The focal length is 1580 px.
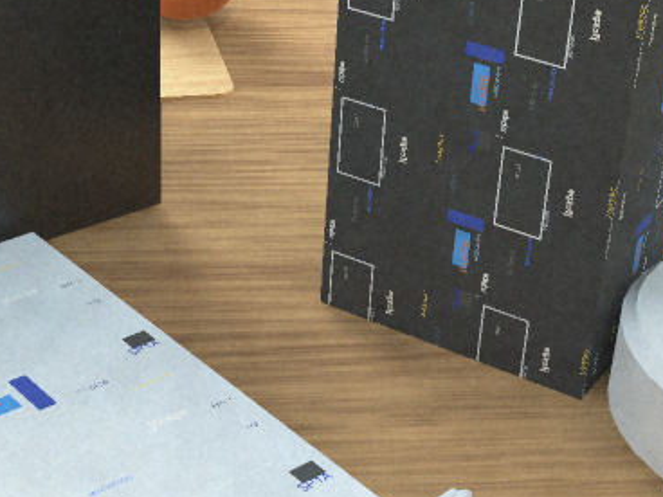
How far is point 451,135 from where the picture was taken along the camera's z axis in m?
0.472

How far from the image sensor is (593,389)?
493 mm

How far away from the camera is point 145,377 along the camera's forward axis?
468 mm

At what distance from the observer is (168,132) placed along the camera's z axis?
2.069ft

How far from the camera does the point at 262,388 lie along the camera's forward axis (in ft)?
1.588

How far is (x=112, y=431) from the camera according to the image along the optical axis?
1.458 ft
